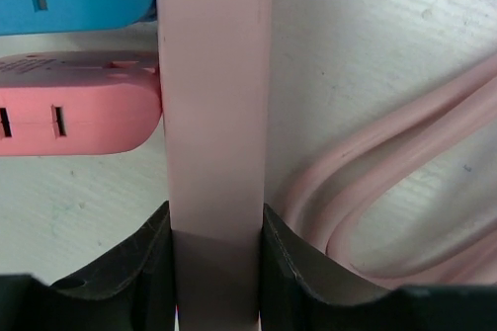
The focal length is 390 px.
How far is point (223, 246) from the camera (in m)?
0.114
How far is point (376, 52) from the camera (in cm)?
12.7
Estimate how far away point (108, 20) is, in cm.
8.1
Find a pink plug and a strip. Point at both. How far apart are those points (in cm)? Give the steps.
Pink plug: pixel (47, 105), depth ≈ 8.6 cm
Strip: pixel (214, 70), depth ≈ 9.4 cm
Difference in the image plane ≈ 3.8 cm
Depth difference = 9.4 − 8.6 = 0.8 cm
Distance = √(difference in the image plane² + depth difference²) = √(3.8² + 0.8²) = 3.9 cm
